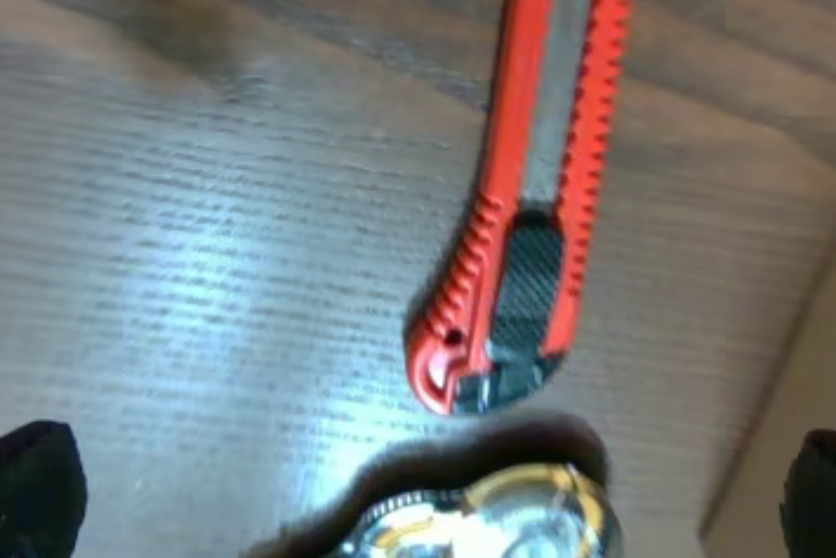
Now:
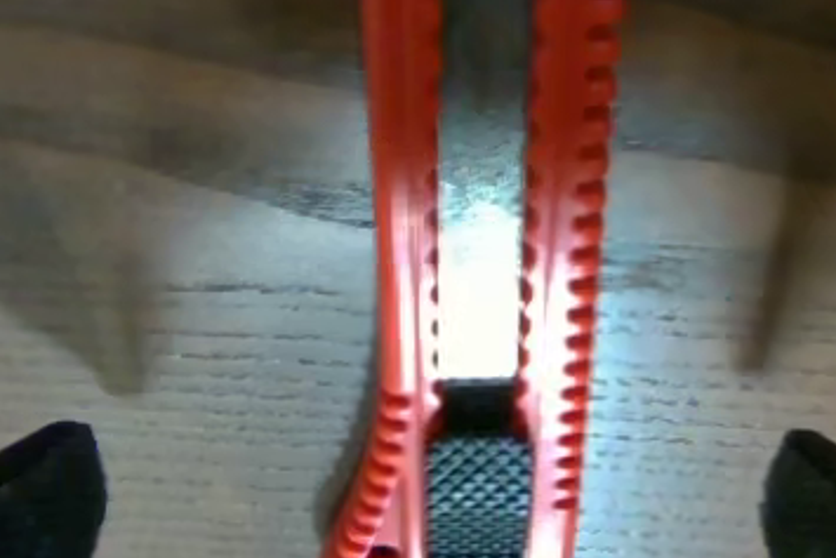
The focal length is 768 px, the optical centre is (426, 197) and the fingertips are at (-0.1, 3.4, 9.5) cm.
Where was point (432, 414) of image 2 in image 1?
[511, 218]
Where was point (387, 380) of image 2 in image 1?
[484, 194]
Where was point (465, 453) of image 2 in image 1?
[530, 237]
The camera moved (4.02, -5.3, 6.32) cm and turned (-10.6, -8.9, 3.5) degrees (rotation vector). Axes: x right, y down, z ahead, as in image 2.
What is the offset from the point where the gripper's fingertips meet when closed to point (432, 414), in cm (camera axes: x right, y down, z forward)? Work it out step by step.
In image 1: (511, 218)
Lens distortion: small
With the camera's turn undone = (511, 218) rotated by (10.6, 8.9, -3.5) degrees = (634, 64)
Shift in y = 64 - 414 = -350 px
Pixels from centre = 64 - 197 = -133 px
Depth = (focal length * move down - pixels from centre * move ahead) / shift = (768 * (-5.3) - (-133) * 6.32) / (-350) = (-4070.4 - (-840.56)) / (-350) = -3229.84 / (-350) = 9.2 cm
Right of the camera = (x - centre x) * depth / focal length = (432 - 426) * 9.2 / 768 = 0.1 cm
Down from the camera = (y - centre y) * depth / focal length = (414 - 197) * 9.2 / 768 = 2.6 cm
From the fingertips = (right, down, depth) - fingertips = (0.1, 2.6, 9.2) - (-0.1, 3.4, 9.5) = (0.2, -0.8, -0.3) cm
Between the fingers? yes
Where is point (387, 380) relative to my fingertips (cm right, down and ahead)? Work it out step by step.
In image 1: (484, 194)
Lens distortion: small
With the camera's turn undone = (484, 194) rotated by (10.6, 8.9, -3.5) degrees = (604, 41)
Shift in y = 41 - 380 = -339 px
Pixels from centre = 41 - 197 = -156 px
Depth = (focal length * move down - pixels from centre * move ahead) / shift = (768 * (-5.3) - (-156) * 6.32) / (-339) = (-4070.4 - (-985.92)) / (-339) = -3084.48 / (-339) = 9.1 cm
Right of the camera = (x - centre x) * depth / focal length = (387 - 426) * 9.1 / 768 = -0.5 cm
Down from the camera = (y - centre y) * depth / focal length = (380 - 197) * 9.1 / 768 = 2.2 cm
From the fingertips = (right, down, depth) - fingertips = (-0.5, 2.2, 9.1) - (-0.1, 3.4, 9.5) = (-0.4, -1.2, -0.4) cm
Between the fingers? maybe
